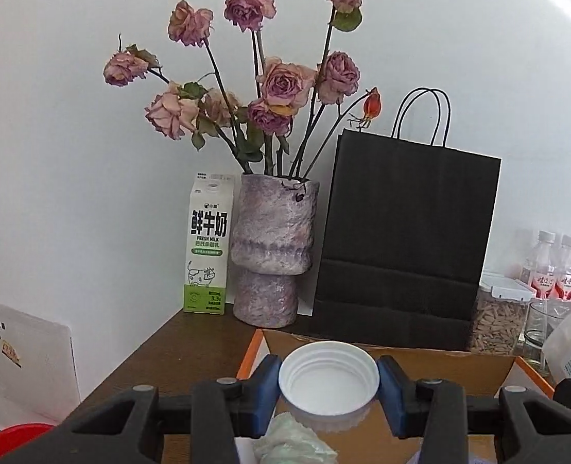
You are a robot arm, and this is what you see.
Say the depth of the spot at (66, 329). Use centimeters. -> The depth is 82.7 cm.
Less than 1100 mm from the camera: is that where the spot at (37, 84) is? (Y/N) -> Y
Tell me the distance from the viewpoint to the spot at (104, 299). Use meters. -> Estimated at 0.795 m.
